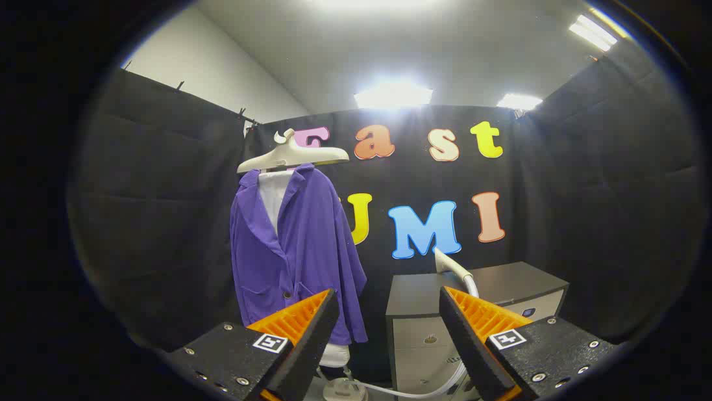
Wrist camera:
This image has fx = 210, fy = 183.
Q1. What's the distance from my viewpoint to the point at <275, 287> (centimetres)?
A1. It's about 45.7 centimetres away.

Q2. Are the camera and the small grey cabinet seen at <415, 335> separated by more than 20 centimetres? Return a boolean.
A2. true

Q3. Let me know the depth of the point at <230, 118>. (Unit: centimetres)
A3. Roughly 117.2 centimetres from the viewpoint.

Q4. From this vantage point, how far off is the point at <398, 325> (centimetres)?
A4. Roughly 38.2 centimetres.

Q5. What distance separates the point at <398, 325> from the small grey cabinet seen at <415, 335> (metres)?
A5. I'd say 0.052 metres.

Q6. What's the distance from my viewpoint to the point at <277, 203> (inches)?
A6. It's 20.2 inches away.

